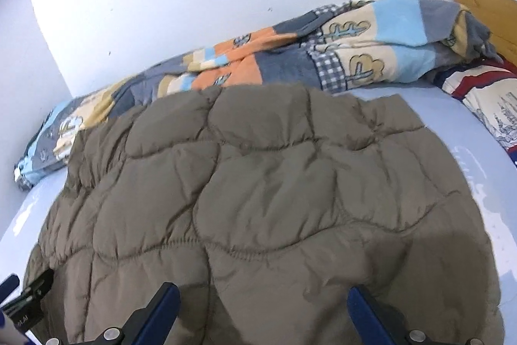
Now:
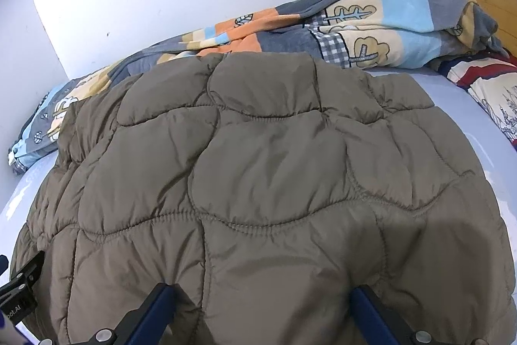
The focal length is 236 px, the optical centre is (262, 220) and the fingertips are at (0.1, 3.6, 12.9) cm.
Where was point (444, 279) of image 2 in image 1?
[427, 292]
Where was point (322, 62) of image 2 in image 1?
[316, 89]
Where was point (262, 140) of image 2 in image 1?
[259, 173]
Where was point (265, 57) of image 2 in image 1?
[261, 89]
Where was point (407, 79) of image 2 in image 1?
[398, 100]
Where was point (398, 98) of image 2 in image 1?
[389, 121]
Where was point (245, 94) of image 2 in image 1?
[243, 128]
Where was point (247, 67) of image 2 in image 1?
[244, 101]
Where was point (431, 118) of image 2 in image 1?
[420, 140]
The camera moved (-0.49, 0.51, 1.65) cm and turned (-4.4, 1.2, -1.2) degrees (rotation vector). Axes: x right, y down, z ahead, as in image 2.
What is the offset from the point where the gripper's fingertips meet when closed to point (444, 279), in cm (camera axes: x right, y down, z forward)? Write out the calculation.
Match in image 1: (427, 292)
Lens distortion: too large to triangulate
Depth by eye ~ 9.4 cm
Right of the camera ~ 9.6 cm
Down from the camera ~ 3.1 cm
Offset = (right, down, depth) - fingertips = (9.6, 3.1, 9.4) - (0.1, 3.6, 12.9) = (9.5, -0.5, -3.5) cm
Is that point where the fingertips would close? no
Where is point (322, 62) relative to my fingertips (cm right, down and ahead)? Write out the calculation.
Match in image 1: (316, 89)
Lens distortion: too large to triangulate
Depth by eye ~ 18.7 cm
Right of the camera ~ 5.8 cm
Down from the camera ~ -15.5 cm
Offset = (right, down, depth) - fingertips = (5.8, -15.5, 18.7) - (0.1, 3.6, 12.9) = (5.7, -19.1, 5.8) cm
Is that point where the fingertips would close? no
